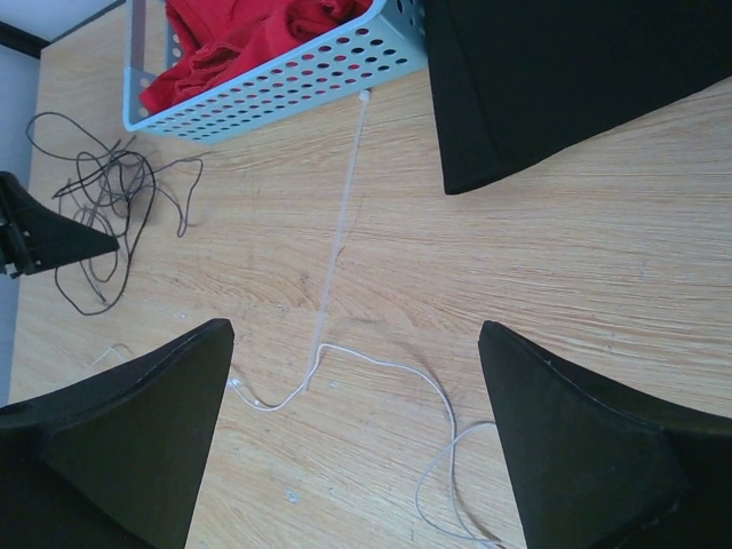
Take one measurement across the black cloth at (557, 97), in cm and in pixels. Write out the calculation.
True size ~ 13.8 cm
Edges: (434, 97), (684, 97)
Size in pixels = 684 - 434 = 250 px
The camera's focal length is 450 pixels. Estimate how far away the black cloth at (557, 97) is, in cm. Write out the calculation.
Depth = focal length * true size / size in pixels = 450 * 13.8 / 250 = 24.8 cm
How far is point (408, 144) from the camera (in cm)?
32.6
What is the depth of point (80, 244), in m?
0.467
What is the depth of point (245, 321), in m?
0.420
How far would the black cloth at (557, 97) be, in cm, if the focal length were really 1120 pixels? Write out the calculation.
Depth = focal length * true size / size in pixels = 1120 * 13.8 / 250 = 61.8 cm
